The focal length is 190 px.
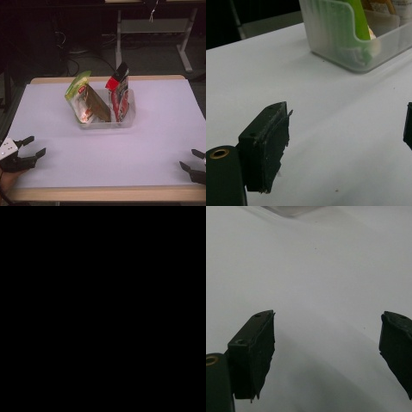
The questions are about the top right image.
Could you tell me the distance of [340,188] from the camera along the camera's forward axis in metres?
0.149

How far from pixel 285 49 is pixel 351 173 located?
0.274 meters

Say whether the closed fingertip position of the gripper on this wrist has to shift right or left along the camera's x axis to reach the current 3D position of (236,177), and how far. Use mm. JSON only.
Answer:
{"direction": "left", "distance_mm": 44}

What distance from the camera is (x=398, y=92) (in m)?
0.229

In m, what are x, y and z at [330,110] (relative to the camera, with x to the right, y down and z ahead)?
(0.025, 0.009, 0.220)

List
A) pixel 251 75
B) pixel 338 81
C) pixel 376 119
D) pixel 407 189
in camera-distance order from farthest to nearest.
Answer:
pixel 251 75, pixel 338 81, pixel 376 119, pixel 407 189

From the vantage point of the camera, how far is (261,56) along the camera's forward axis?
0.346 m

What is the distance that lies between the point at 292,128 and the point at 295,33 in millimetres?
287

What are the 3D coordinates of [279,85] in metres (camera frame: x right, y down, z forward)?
(-0.041, -0.025, 0.271)

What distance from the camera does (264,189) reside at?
0.074 meters

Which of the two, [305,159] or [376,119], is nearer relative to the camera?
[305,159]

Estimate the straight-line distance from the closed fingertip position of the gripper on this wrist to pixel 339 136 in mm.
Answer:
81

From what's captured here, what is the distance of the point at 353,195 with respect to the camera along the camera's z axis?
0.143 meters

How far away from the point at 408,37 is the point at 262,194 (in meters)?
0.291

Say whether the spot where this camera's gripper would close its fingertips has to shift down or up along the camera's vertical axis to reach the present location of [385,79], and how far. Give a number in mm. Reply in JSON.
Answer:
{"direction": "up", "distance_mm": 41}

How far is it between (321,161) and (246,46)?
0.307 metres

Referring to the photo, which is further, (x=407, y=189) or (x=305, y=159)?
(x=305, y=159)

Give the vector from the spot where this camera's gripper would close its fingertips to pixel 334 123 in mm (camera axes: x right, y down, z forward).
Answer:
(5, 15, 91)

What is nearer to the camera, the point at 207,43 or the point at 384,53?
the point at 384,53

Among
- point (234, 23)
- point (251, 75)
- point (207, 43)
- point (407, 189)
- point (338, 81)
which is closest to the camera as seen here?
point (407, 189)

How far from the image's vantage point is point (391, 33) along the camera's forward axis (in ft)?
0.798

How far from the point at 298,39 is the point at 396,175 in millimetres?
329

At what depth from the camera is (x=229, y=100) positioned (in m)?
0.256

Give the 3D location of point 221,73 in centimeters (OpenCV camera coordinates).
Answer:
(-13.8, -4.7, 31.5)

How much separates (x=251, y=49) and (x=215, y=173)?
35.2 cm

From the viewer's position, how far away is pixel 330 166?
16.4 centimetres

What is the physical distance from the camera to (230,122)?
224 millimetres
